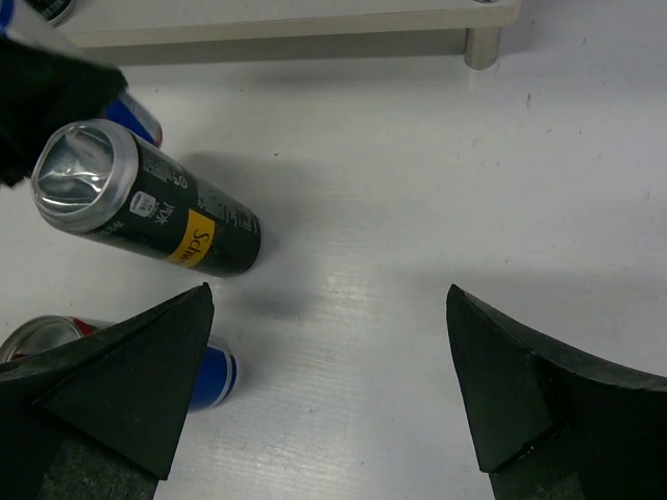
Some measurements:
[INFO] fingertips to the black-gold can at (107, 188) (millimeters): 111
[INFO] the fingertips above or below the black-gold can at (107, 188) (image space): below
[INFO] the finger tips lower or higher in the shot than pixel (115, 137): lower
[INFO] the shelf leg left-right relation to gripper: right
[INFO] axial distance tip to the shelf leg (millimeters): 213
